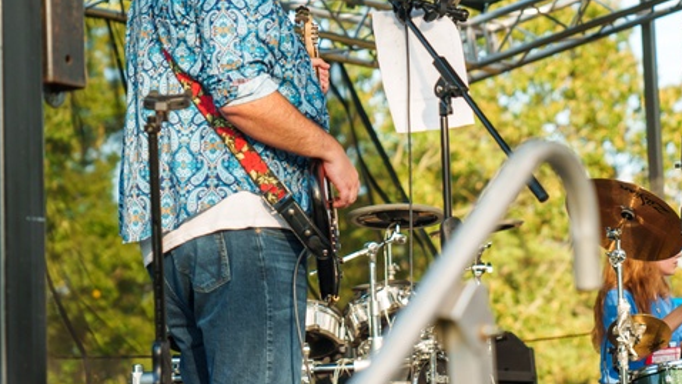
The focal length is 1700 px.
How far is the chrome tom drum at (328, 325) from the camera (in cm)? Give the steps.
Opposite edges: (317, 299), (317, 360)
Real size ≈ 25.5 cm
Size in pixels = 360 - 299 = 61 px
Distance from the camera = focal length * real size / size in pixels = 1700 * 25.5 / 61 = 710.7 cm
